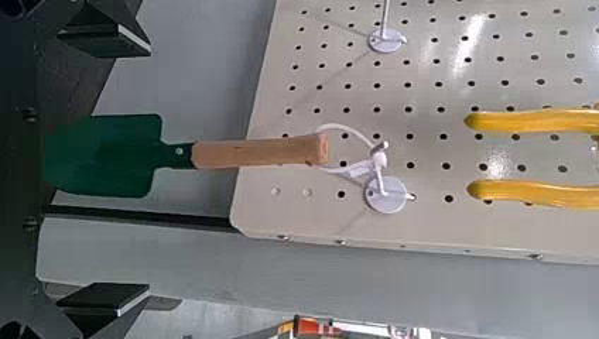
How far from the camera would you say the white hook at [379, 181] is? Use millimetres.
=> 230 millimeters.
Give me the depth of the wooden handle at [253, 151]. Use millimetres.
=> 192 millimeters.
Range to point [465, 295]? Use millimetres.
=> 248 millimeters.
If I'm looking through this camera, how far away is the pegboard at [466, 71]? Use millimetres.
=> 292 millimeters.
Estimate the distance between the camera and point [568, 61]. Use millimetres.
=> 278 millimeters.
What distance separates point [451, 192] from the camera? Use millimetres.
=> 248 millimeters.
Can you tell if point [562, 24] is more than 200 millimeters away from the camera?
=> Yes.
